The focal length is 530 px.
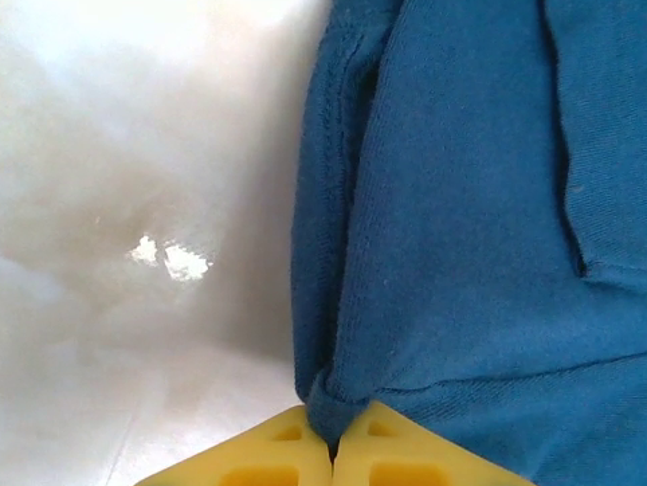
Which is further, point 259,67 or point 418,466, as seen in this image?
point 259,67

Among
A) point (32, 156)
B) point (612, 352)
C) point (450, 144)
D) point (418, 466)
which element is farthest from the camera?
point (612, 352)

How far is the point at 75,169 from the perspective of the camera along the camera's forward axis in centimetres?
10.2

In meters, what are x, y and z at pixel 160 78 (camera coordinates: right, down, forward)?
(-0.033, -0.033, 0.107)

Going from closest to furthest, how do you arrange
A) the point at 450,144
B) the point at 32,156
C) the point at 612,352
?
the point at 32,156
the point at 450,144
the point at 612,352

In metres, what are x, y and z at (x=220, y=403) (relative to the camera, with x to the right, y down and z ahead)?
(-0.023, 0.036, 0.117)

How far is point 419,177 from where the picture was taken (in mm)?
121

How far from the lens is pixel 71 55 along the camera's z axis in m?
0.100

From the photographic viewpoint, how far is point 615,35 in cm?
14.6

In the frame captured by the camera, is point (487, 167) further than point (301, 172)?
Yes

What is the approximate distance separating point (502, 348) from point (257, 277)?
0.208 ft

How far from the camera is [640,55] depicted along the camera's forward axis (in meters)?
0.148

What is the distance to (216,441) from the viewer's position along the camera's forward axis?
117mm

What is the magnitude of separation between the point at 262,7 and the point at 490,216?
73 mm

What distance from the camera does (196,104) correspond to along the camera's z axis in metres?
0.111

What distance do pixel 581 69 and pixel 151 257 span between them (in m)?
0.122

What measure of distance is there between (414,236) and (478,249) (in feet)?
0.069

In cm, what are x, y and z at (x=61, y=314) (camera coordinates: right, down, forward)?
(-5.1, 1.4, 10.3)

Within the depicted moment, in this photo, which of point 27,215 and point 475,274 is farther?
point 475,274

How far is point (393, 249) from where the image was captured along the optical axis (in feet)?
0.377

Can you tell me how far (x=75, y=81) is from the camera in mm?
101

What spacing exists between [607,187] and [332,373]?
102mm

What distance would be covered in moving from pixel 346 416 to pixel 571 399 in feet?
0.295
